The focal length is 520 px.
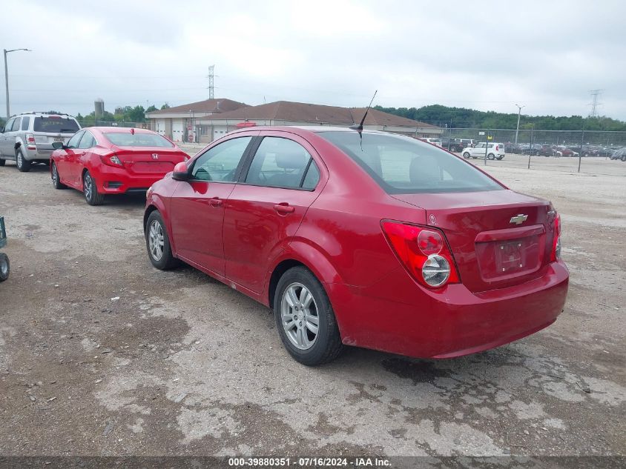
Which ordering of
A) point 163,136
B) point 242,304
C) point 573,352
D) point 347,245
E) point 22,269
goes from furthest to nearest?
1. point 163,136
2. point 22,269
3. point 242,304
4. point 573,352
5. point 347,245

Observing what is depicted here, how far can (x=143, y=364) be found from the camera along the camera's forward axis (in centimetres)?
367

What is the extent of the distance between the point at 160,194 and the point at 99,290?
45.7 inches

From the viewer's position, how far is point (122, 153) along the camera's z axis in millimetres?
9432

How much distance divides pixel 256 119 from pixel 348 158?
51.4m

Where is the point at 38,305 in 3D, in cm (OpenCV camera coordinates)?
(-249, 65, 473)

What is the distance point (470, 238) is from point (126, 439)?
7.25ft

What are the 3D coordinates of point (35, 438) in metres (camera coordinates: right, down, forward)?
(-1.50, 1.10, 2.81)

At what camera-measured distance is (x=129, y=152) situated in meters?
9.46

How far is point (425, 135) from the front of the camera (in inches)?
2081

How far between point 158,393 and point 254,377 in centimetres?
63

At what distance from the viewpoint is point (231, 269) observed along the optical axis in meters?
4.42

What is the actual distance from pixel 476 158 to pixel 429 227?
39849mm

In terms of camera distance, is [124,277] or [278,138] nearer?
[278,138]

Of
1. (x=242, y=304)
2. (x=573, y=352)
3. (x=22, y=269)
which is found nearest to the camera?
(x=573, y=352)

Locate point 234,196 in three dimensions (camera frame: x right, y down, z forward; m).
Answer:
(-0.65, -0.31, 4.31)

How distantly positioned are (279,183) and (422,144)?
50.5 inches

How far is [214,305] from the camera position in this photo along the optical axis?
4860 millimetres

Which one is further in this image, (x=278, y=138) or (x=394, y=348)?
(x=278, y=138)

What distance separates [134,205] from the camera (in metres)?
10.6

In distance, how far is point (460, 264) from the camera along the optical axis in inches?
117

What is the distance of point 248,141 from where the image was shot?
180 inches
